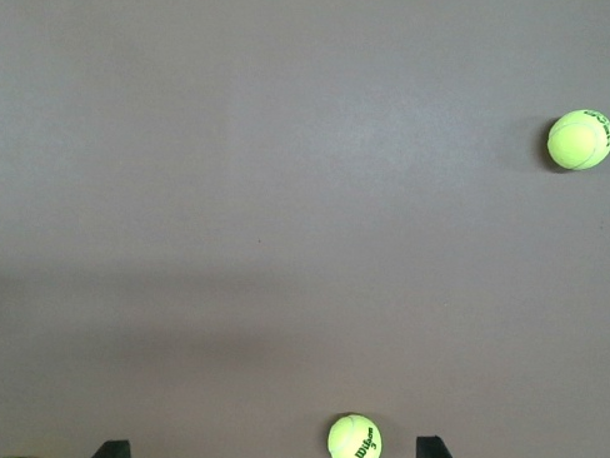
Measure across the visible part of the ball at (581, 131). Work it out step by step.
Real size: about 6.5 cm
Edge pixels: (581, 110), (581, 169)
Apparent size = 169 - 110 = 59 px
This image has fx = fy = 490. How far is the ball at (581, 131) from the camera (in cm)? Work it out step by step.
Distance from the camera = focal length * real size / apparent size = 490 * 6.5 / 59 = 54.0 cm
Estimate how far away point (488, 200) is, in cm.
60.2
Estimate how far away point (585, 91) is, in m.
0.580
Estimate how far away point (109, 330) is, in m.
0.632
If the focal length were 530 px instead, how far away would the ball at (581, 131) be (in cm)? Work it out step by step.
Distance from the camera = focal length * real size / apparent size = 530 * 6.5 / 59 = 58.4 cm
